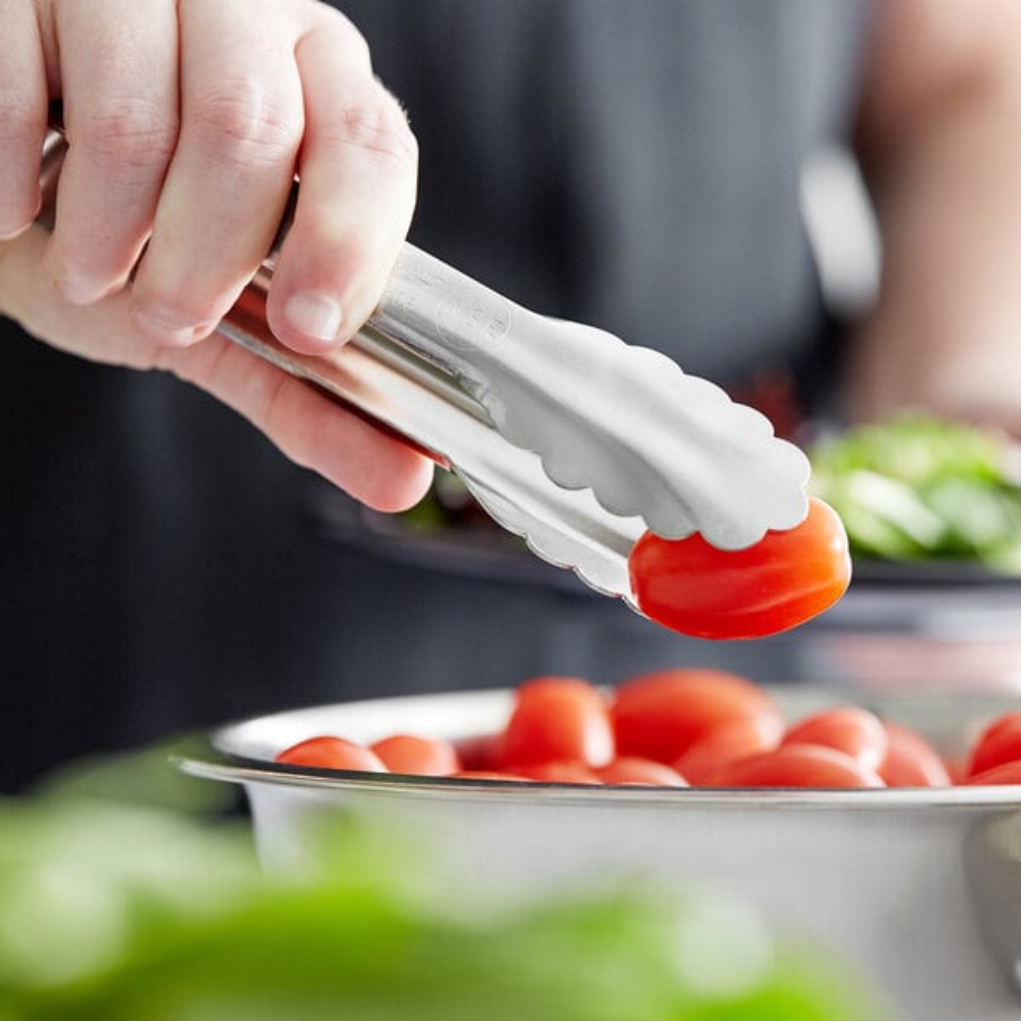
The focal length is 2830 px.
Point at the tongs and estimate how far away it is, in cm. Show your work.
Position in the image: (543, 419)
Edge pixels: (46, 201), (795, 521)
Size in the image = √((795 − 46)² + (521 − 201)²) = 814 px
Physical size ≈ 14.0 cm
Depth = focal length × physical size ÷ size in the image = 2830 × 14.0 ÷ 814 = 48.7 cm
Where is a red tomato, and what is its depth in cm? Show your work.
Position in the image: (742, 579)
Edge pixels: (635, 594), (849, 564)
Size in the image = √((849 − 635)² + (594 − 564)²) = 216 px
Physical size ≈ 3.8 cm
Depth = focal length × physical size ÷ size in the image = 2830 × 3.8 ÷ 216 = 49.8 cm
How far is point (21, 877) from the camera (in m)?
0.315
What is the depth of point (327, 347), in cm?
49.9
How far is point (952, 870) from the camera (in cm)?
46.2
